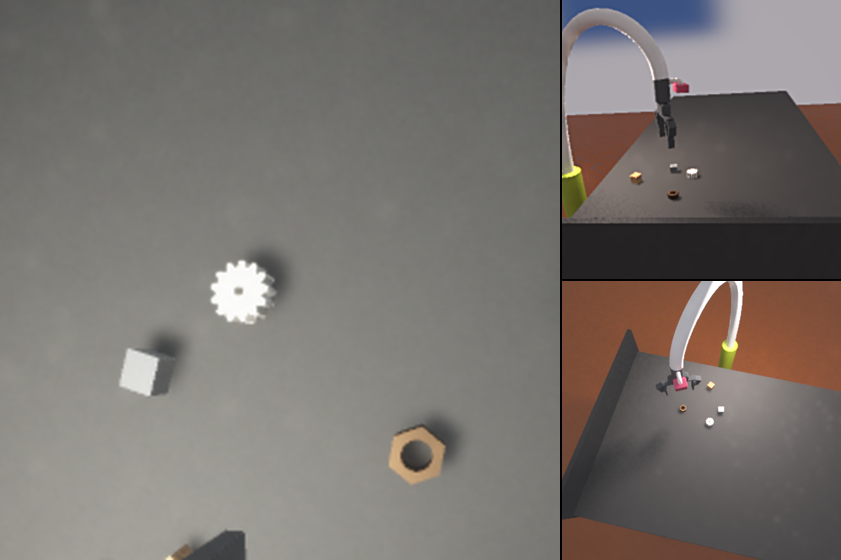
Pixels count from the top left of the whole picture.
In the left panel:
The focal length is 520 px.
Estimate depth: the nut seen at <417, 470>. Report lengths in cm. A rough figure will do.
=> Somewhere near 30 cm.
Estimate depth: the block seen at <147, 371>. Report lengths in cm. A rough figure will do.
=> Somewhere near 34 cm.
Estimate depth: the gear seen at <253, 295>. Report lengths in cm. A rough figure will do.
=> Somewhere near 34 cm.
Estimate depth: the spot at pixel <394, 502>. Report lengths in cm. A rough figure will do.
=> Somewhere near 31 cm.
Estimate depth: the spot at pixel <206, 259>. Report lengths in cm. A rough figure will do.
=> Somewhere near 37 cm.
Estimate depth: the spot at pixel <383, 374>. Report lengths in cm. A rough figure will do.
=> Somewhere near 32 cm.
